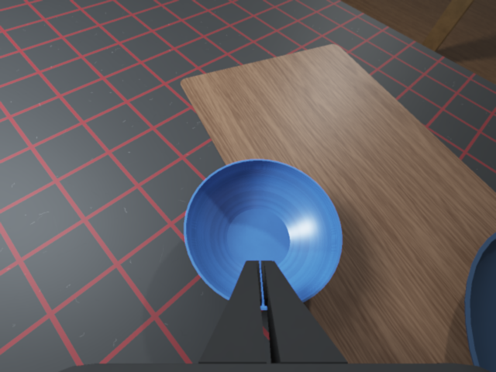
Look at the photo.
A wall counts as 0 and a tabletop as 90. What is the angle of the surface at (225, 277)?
about 49°

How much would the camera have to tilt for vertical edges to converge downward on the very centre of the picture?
about 31°

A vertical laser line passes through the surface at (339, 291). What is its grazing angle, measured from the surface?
about 90°

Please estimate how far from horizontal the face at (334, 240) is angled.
about 68°

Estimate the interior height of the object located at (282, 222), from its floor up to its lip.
about 3.1 cm

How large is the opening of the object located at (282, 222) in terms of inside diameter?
about 11.1 cm

